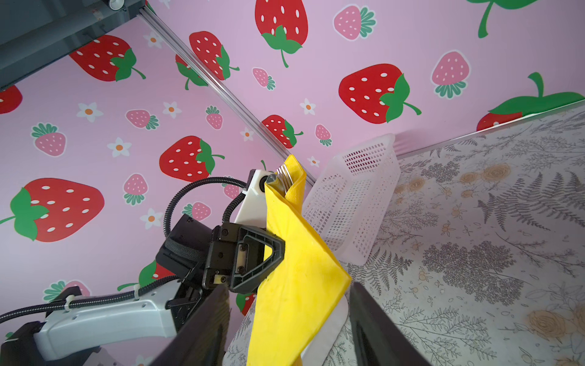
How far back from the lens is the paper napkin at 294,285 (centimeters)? Around 15.1 centimeters.
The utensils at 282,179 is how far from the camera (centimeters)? Its depth is about 22.1 centimeters.
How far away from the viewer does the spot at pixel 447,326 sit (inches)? 11.6 inches, roughly.
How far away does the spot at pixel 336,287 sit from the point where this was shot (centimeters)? It's 11.4 centimeters away.
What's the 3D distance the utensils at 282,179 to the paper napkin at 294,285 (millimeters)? I get 102 millimeters.
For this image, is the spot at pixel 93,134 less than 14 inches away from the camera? no
